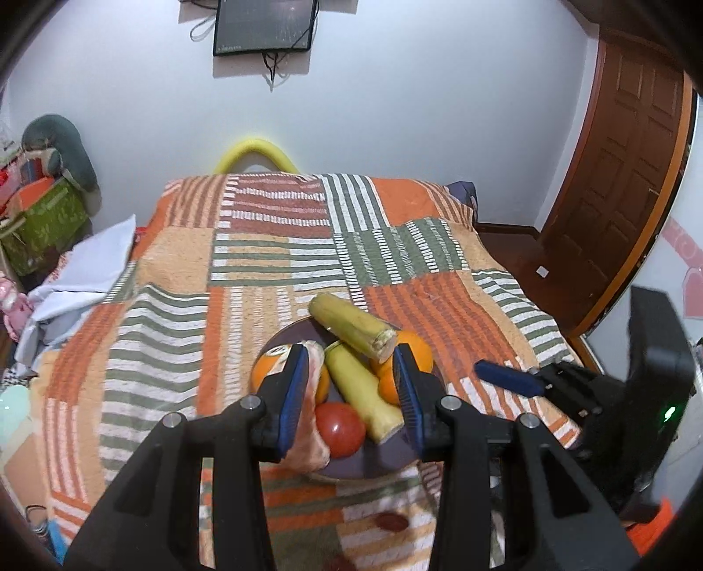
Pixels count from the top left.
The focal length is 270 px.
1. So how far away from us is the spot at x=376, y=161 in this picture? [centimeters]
Around 125.5cm.
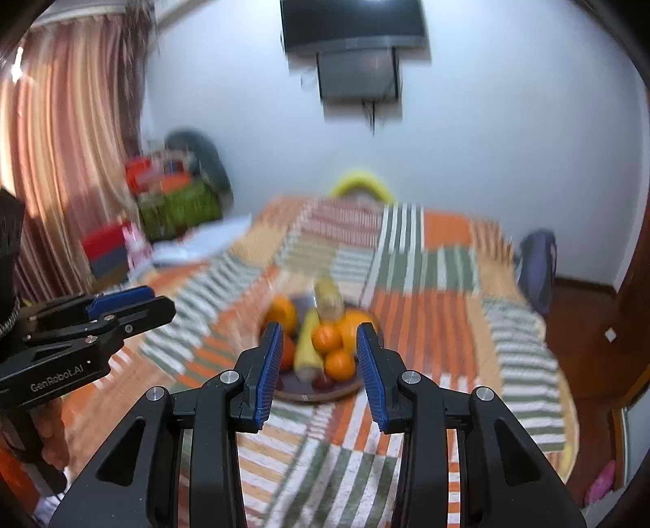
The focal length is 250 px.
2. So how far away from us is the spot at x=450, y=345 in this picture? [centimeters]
Around 29.8cm.
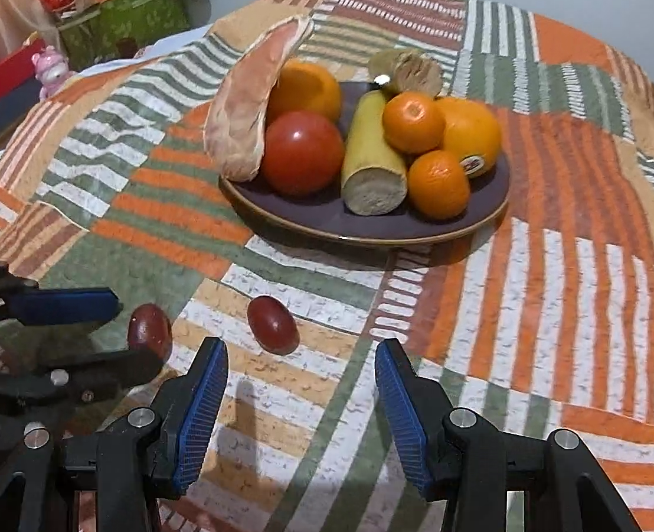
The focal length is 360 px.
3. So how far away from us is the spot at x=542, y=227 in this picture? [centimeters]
Around 20.1cm.
